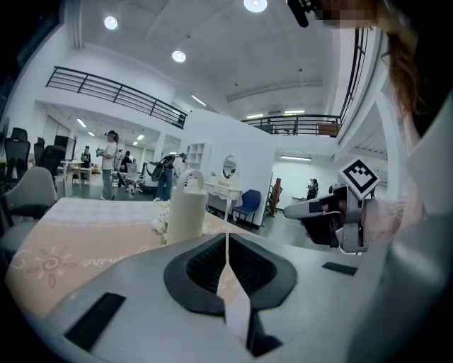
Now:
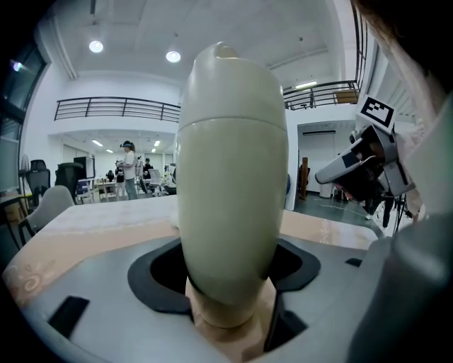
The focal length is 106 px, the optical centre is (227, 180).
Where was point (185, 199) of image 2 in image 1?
[172, 222]
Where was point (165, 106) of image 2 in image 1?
[158, 103]
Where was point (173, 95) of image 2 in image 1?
[167, 92]
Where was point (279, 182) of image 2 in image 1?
[200, 222]
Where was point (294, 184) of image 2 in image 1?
[263, 201]
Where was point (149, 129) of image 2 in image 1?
[136, 122]
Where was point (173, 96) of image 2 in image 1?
[166, 94]
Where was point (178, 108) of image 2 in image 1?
[170, 107]
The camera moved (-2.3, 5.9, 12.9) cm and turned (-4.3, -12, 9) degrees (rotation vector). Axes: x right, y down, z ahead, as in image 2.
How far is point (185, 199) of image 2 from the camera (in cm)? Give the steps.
Same point in image 1: (172, 222)
Lens distortion: too large to triangulate
Depth ≈ 6.3 cm
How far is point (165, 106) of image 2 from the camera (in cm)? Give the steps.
Same point in image 1: (158, 103)
Lens distortion: too large to triangulate
Depth ≈ 365.5 cm
